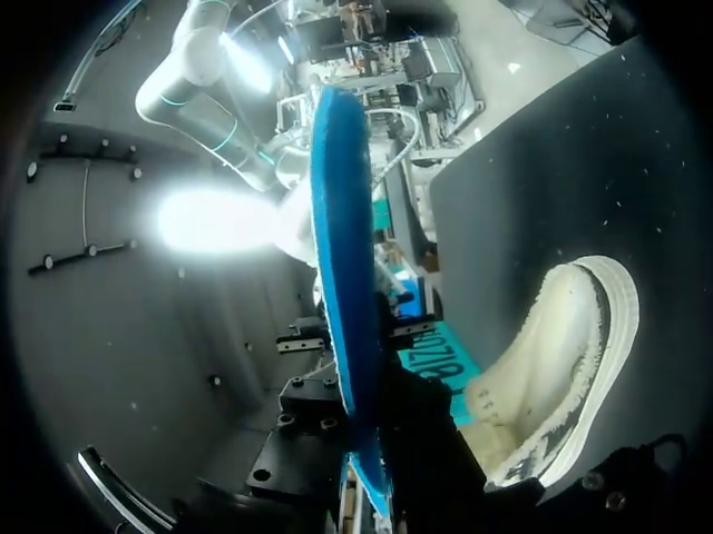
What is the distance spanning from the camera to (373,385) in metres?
0.077

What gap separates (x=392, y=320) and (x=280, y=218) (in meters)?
0.213

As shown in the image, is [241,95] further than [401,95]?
Yes

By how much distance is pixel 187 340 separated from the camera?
2183 mm

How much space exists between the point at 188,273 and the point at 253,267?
1.567 meters

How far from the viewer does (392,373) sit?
95 millimetres

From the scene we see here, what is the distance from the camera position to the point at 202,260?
2.625m

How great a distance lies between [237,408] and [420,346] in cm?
351.2

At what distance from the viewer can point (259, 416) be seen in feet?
9.984

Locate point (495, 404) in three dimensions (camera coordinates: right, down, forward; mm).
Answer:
(114, 113, 158)

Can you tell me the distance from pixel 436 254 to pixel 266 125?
16.792 feet

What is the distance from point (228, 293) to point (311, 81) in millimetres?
3007

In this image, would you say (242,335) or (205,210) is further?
(242,335)

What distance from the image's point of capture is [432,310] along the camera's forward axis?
1.347m

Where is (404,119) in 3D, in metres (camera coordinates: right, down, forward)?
(0.528, -1.975, 2.499)

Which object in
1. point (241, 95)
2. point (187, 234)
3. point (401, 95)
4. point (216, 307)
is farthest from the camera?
point (241, 95)

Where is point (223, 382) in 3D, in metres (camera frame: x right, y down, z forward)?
(-1.964, 1.511, 2.625)

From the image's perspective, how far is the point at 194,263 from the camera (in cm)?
247.5

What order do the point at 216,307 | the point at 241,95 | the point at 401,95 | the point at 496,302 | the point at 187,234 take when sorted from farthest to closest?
the point at 241,95 → the point at 216,307 → the point at 187,234 → the point at 401,95 → the point at 496,302

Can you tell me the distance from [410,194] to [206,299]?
288.0 centimetres

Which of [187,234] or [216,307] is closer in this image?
[187,234]

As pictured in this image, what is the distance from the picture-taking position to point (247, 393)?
10.082 feet

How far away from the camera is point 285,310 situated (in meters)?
4.919
